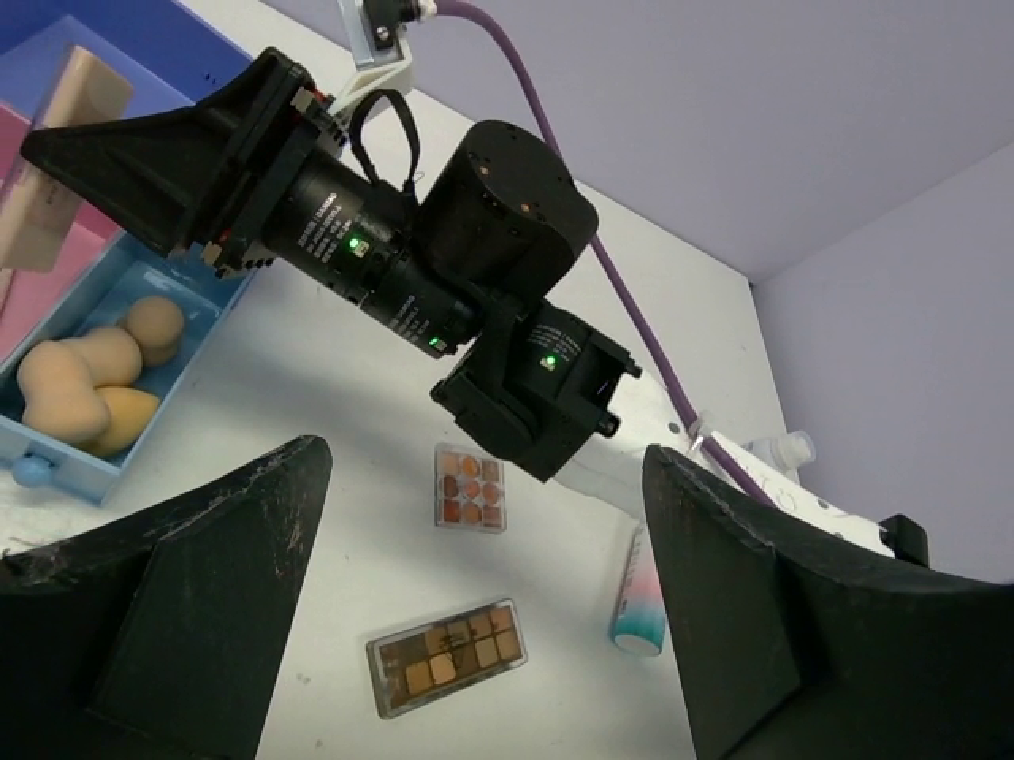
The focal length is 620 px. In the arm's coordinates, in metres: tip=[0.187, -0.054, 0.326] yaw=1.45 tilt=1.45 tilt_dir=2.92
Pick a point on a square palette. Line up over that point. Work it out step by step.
Square palette: at (469, 485)
Where the gripper would land: (174, 625)
Offset right in the picture ~ 0.203 m
Offset up in the picture ~ 0.135 m
Picture right, in the arm's axes = (cos(yaw), sin(yaw)) = (cos(1.45), sin(1.45)) = (0.121, 0.993)
Picture up, in the arm's axes = (-sin(yaw), cos(yaw)) = (-0.993, 0.121)
Move = offset right * picture right + offset up * picture up = 0.203 * (0.121, 0.993) + 0.135 * (-0.993, 0.121) = (-0.109, 0.218) m
Target = tip + move = (0.187, -0.054) + (-0.109, 0.218) = (0.078, 0.164) m
Length of the move = sqrt((-0.109)**2 + 0.218**2) = 0.244 m
Lined up before the move (within 0.02 m)? 0.244 >= 0.02, so no
